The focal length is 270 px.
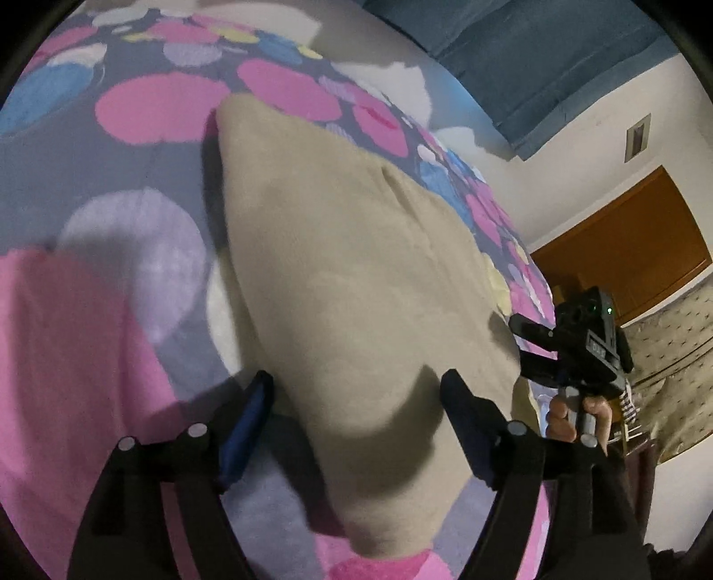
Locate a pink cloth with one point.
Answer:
(58, 357)

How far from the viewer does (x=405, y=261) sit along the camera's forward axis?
0.533ft

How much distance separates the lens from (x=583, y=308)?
23.0 cm

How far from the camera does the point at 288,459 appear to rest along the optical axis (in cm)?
9.8

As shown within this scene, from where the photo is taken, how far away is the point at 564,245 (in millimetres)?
1675

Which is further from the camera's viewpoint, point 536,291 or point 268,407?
point 536,291

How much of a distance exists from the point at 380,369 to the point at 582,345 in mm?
177

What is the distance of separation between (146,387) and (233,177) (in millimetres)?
106

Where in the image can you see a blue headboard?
(535, 58)

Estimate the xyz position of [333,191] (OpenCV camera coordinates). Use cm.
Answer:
(-1.4, -6.5, 15.1)

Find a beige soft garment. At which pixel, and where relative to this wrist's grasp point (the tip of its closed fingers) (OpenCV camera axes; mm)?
[348, 277], offset (-4, -45, -13)

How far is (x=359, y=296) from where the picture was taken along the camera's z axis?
0.384 ft

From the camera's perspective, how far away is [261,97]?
0.20m

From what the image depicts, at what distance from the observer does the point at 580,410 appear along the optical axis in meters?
0.18

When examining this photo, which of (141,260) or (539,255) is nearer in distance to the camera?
(141,260)

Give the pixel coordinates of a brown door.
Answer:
(624, 250)

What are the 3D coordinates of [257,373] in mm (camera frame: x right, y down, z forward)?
(-41, 29, 103)

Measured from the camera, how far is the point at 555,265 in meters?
1.74

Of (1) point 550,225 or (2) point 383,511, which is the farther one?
(1) point 550,225

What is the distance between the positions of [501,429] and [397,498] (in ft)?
0.17
